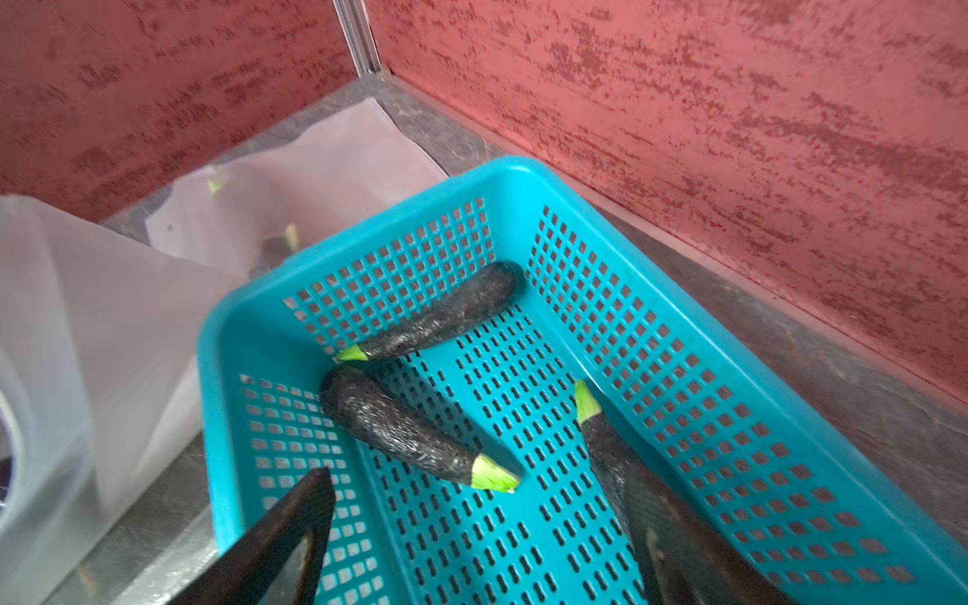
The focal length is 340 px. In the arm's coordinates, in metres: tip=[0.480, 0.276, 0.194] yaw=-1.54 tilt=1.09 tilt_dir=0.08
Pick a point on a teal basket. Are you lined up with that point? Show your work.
Teal basket: at (733, 367)
Going straight down, the gripper lands at: (501, 530)
Offset right in the image ≈ 0.124 m
Offset up in the image ≈ 0.061 m
Image right, in the arm's axes = (cos(yaw), sin(yaw)) = (cos(-1.54), sin(-1.54)) = (0.031, -1.000)
Image up, in the arm's axes = (-sin(yaw), cos(yaw)) = (1.000, 0.031)
Move = offset right * image right + offset up * image up = 0.124 * (0.031, -1.000) + 0.061 * (1.000, 0.031) = (0.065, -0.122) m
Target = tip + move = (0.480, 0.276) + (0.065, -0.122) = (0.545, 0.154) m
Distance to move = sqrt(0.065^2 + (-0.122)^2) = 0.138 m
Lined up (within 0.02 m)? 0.138 >= 0.02, so no
